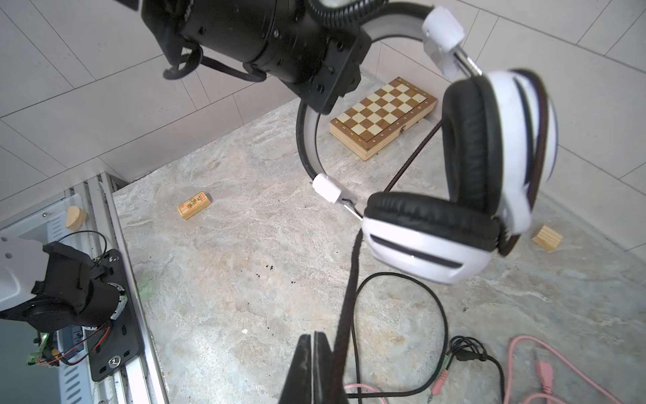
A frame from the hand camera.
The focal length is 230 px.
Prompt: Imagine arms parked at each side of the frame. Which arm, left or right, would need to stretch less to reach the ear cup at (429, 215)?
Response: Right.

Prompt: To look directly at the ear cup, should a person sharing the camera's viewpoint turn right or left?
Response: Right.

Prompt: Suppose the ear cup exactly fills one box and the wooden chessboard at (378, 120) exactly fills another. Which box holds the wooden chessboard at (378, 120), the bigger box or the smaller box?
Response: The bigger box.

